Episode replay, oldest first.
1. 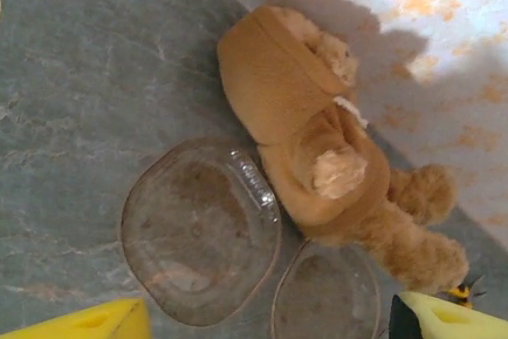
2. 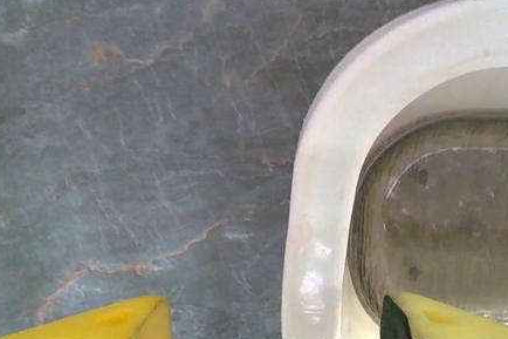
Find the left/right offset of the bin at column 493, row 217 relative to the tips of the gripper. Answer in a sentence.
The lateral offset of the bin at column 493, row 217 from the gripper fingertips is 13.0 cm to the right.
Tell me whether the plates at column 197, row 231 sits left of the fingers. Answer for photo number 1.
yes
